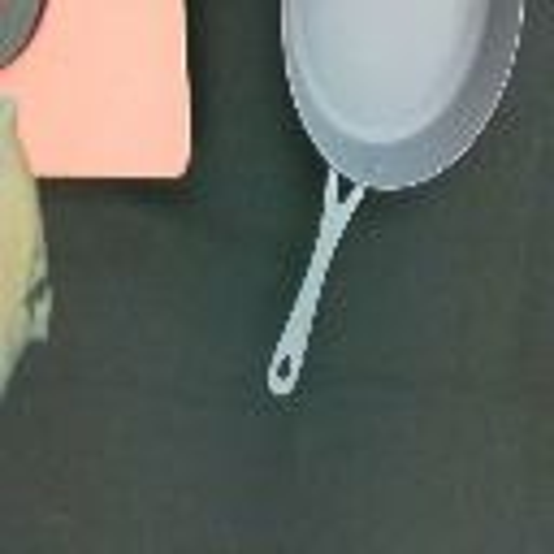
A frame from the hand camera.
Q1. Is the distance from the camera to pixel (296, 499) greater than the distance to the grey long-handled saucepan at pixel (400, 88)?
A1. Yes.

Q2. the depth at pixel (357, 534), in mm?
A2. That's 374 mm.

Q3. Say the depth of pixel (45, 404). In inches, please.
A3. Pixel (45, 404) sits about 13.3 in away.

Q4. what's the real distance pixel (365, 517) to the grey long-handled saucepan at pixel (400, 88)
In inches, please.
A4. About 8.6 in apart.

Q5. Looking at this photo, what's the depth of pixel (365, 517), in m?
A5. 0.369 m from the camera.

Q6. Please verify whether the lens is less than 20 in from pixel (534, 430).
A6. Yes.

